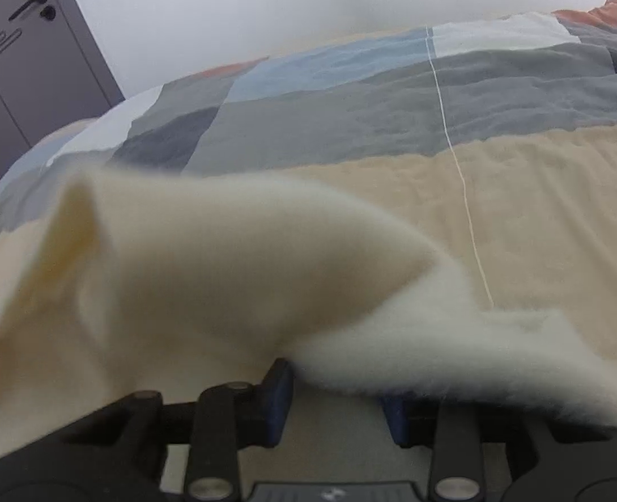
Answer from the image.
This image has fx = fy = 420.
Prompt: How far apart are the spot at 191,124 and the spot at 557,424 in real space, point to point?
Response: 21.6 in

Prompt: Tell me the distance between the spot at 196,49 and the spot at 256,497.
Response: 48.7 in

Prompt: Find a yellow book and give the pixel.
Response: I can't spot any yellow book.

Prompt: How far is the spot at 4,269 located from the patchwork quilt at 555,188?
Response: 22.7 in

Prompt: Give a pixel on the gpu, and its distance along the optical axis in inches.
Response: This photo doesn't show any gpu.

